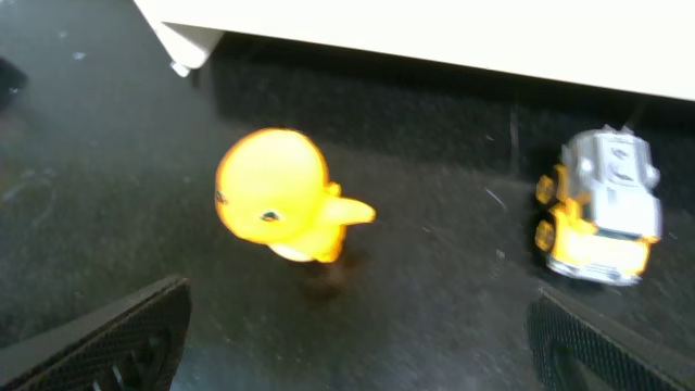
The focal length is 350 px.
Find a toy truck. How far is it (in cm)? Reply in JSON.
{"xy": [599, 226], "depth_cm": 23.2}
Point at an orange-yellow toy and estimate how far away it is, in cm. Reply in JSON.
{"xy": [283, 210], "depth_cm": 19.3}
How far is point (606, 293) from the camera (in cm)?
26.9
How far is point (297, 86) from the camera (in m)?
0.41
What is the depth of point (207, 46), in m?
0.44
